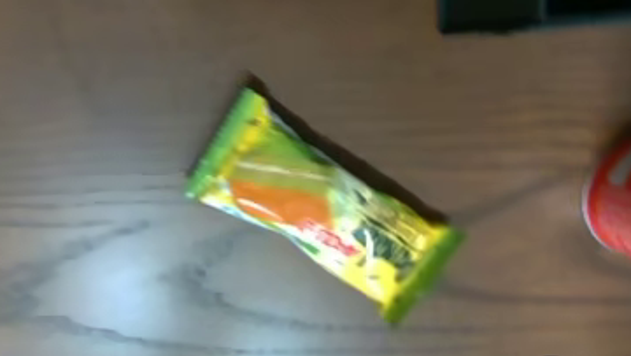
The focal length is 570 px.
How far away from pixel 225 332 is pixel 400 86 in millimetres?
153

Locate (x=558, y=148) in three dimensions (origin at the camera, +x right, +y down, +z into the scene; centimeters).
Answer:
(12.2, -1.5, 30.3)

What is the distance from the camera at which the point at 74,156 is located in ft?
0.856

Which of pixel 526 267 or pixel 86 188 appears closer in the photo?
pixel 86 188

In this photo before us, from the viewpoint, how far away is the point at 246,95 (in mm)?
258

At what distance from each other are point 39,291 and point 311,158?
0.151 metres

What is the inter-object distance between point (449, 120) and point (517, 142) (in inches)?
1.51

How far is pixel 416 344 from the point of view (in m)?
0.314

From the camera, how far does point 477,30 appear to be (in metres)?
0.243

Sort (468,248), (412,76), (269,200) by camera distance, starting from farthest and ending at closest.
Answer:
(468,248) → (412,76) → (269,200)

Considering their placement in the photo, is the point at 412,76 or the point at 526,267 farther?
the point at 526,267

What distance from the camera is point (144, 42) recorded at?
25.6 cm

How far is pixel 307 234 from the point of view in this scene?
0.268m

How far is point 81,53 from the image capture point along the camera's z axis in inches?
9.91

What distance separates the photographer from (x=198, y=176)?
0.260 m

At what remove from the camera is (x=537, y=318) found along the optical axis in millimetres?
323

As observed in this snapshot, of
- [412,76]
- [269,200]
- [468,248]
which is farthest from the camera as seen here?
[468,248]

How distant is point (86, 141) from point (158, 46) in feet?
0.184

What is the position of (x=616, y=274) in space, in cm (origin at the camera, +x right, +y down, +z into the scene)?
(16.2, 5.3, 32.5)

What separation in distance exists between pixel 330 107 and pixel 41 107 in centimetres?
13.6

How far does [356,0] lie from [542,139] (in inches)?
4.66

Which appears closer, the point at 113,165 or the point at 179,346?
the point at 113,165

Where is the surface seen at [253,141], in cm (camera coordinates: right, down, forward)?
(-2.9, -1.7, 25.8)
